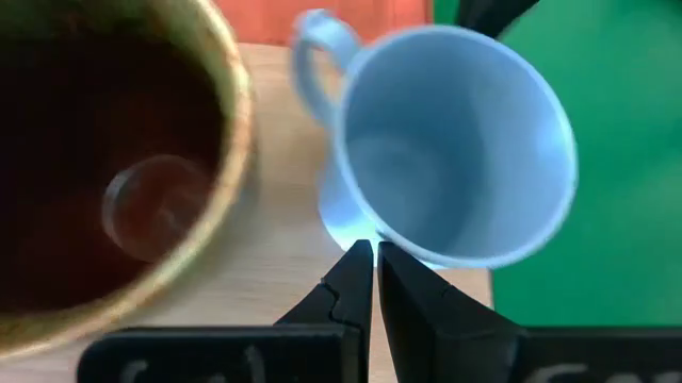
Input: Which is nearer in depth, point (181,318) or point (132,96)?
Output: Point (132,96).
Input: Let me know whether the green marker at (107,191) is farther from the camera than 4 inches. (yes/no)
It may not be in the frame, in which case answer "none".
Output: none
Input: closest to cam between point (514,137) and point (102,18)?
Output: Point (102,18).
